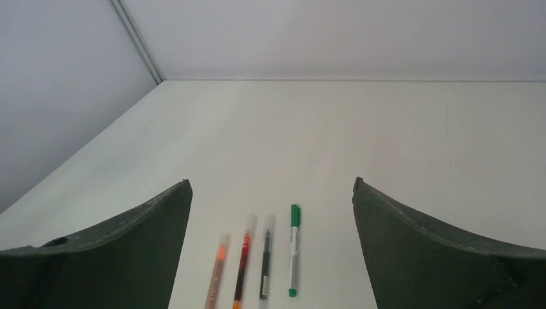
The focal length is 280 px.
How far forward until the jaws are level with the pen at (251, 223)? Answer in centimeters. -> 11.6 centimeters ahead.
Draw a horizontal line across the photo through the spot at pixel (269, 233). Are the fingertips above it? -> Yes.
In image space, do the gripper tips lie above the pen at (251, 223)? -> Yes.
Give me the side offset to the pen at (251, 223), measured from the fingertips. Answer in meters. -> That's 0.037 meters left.
